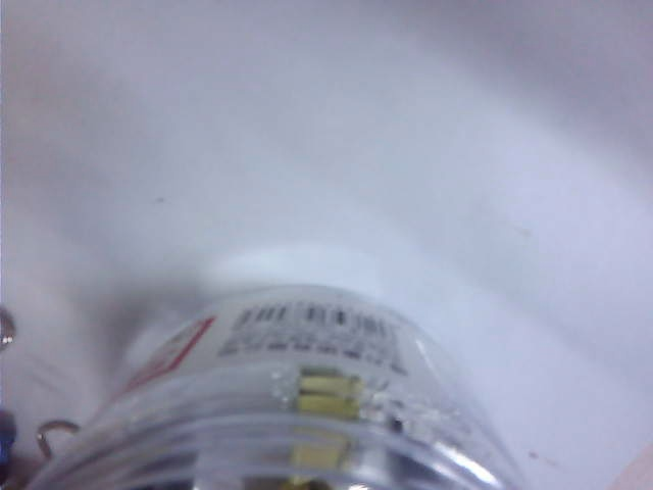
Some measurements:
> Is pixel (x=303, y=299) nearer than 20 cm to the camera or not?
yes
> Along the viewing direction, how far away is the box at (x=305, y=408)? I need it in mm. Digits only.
77
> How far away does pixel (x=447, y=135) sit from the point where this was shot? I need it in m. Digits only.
0.110
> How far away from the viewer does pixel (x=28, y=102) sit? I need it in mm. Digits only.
110
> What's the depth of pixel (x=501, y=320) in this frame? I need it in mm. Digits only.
119
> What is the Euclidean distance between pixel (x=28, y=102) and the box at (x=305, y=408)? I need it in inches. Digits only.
3.8
